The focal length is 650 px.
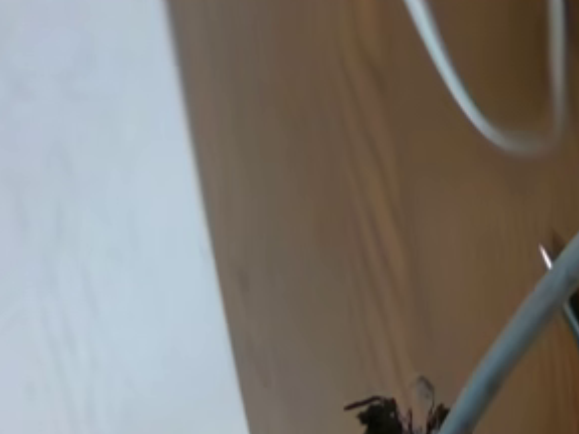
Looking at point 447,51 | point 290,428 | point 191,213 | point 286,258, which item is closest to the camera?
point 447,51

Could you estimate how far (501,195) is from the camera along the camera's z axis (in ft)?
0.80

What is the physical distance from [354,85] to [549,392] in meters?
0.17

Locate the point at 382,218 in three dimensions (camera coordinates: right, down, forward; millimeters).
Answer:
(49, 1, 333)

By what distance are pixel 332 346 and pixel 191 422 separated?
12.18 inches

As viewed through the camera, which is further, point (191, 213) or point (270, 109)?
point (191, 213)

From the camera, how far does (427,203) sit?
0.29 m

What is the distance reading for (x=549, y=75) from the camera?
0.678 feet

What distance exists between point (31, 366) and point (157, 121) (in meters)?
0.24

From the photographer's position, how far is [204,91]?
0.54 metres

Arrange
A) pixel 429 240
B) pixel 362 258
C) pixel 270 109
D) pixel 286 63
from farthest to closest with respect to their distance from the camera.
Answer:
1. pixel 270 109
2. pixel 286 63
3. pixel 362 258
4. pixel 429 240

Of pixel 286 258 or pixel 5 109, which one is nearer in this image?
pixel 286 258

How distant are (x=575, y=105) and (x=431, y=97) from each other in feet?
0.26

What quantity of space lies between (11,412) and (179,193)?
0.24 meters

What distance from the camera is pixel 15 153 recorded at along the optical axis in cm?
58.5

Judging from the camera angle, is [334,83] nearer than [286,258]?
Yes

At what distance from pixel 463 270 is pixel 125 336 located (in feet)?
1.45

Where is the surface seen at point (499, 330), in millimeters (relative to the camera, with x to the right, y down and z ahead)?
(89, 48, 266)

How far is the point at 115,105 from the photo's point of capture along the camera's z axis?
60.7cm

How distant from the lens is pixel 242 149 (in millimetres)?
495

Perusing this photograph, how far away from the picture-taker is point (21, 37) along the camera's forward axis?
1.873 feet

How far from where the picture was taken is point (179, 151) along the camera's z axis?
635 millimetres

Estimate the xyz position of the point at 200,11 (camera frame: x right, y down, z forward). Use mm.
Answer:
(-62, -150, 496)
